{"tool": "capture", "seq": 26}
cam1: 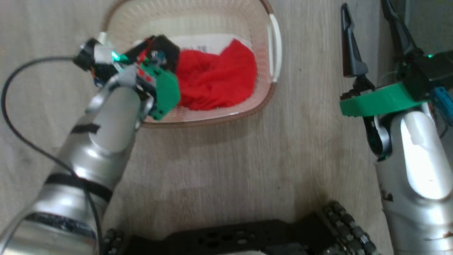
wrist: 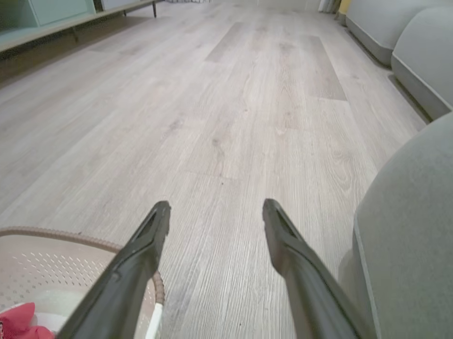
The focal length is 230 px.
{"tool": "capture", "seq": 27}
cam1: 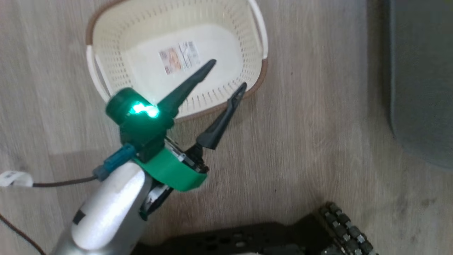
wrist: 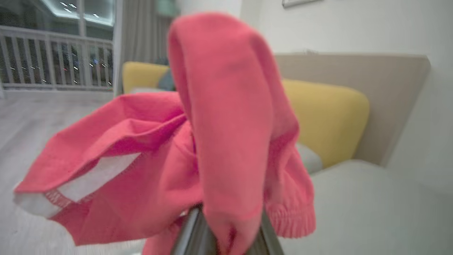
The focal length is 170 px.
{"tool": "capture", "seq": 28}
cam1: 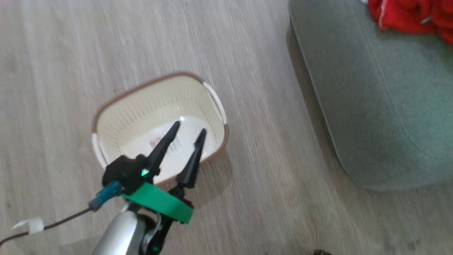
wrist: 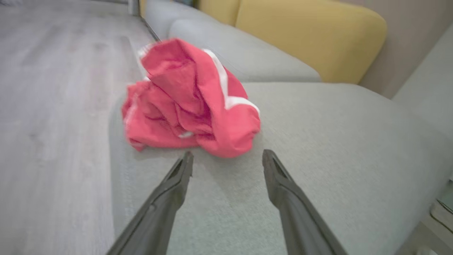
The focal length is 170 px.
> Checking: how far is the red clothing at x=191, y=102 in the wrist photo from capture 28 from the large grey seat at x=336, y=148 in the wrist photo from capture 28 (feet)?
approximately 1.0 ft
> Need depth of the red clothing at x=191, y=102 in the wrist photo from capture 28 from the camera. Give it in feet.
approximately 0.8 ft
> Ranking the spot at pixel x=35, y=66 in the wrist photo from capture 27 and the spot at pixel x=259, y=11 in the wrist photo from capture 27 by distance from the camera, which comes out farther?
the spot at pixel x=35, y=66 in the wrist photo from capture 27
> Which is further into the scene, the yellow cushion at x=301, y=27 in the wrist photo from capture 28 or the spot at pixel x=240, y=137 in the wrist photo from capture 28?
the yellow cushion at x=301, y=27 in the wrist photo from capture 28
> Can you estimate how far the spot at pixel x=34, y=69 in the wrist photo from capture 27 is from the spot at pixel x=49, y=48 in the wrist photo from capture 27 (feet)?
approximately 1.4 ft
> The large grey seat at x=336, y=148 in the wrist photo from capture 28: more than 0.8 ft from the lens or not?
yep
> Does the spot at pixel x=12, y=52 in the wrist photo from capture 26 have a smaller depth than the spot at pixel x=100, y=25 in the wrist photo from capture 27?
yep
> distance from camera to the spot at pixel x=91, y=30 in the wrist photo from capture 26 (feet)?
approximately 6.2 ft
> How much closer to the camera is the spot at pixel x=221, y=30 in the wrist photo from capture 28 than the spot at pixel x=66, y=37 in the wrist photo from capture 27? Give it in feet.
5.8 ft
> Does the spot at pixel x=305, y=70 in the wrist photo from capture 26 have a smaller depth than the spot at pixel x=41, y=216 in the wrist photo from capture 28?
nope
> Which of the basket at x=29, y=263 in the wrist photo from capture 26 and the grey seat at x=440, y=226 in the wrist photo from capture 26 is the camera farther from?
the basket
